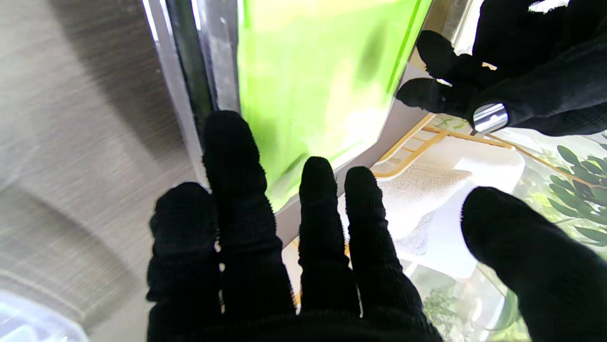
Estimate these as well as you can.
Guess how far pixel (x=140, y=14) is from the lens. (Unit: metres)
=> 0.097 m
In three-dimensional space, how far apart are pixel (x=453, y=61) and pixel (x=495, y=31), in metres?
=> 0.030 m
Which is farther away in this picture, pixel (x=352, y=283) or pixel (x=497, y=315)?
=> Pixel (x=497, y=315)
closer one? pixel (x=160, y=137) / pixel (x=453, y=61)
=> Pixel (x=160, y=137)
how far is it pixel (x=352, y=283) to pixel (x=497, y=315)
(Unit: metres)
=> 0.273 m
